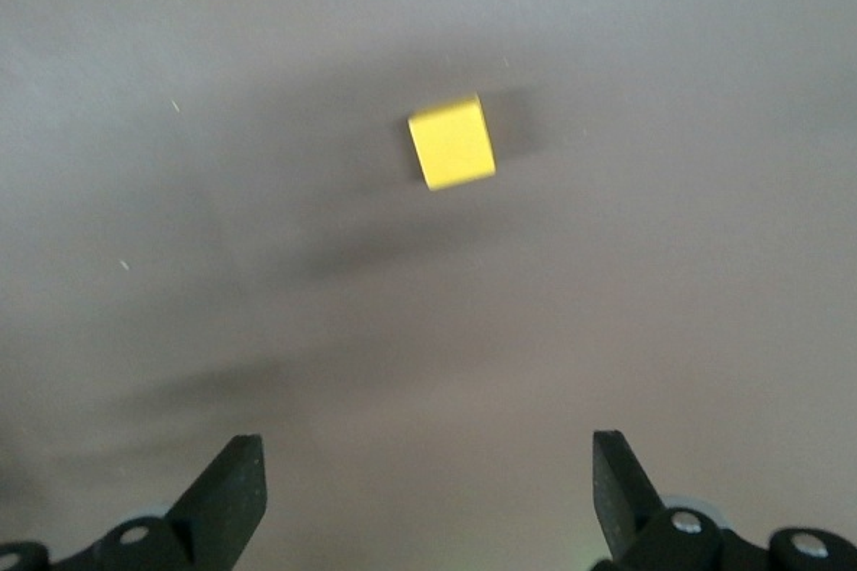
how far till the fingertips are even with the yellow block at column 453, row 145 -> 23.8 centimeters.
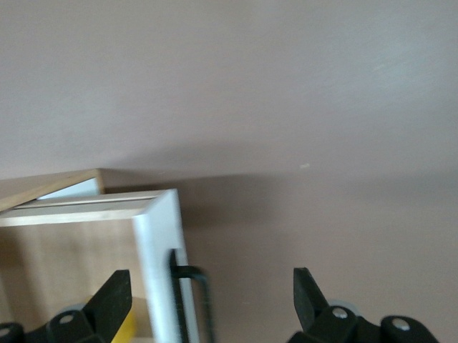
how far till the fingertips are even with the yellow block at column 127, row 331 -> 14.2 centimeters.
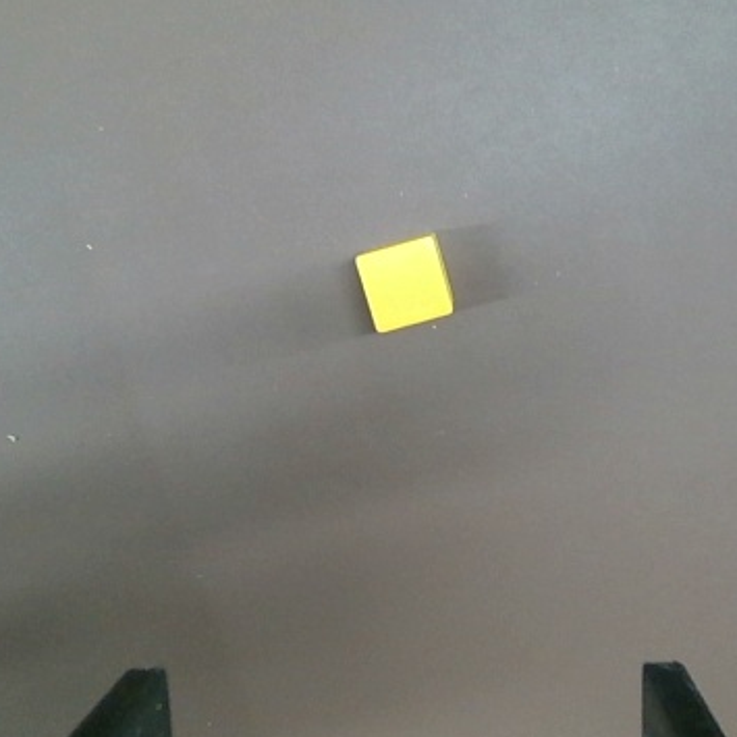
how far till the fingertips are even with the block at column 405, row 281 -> 34.6 centimeters.
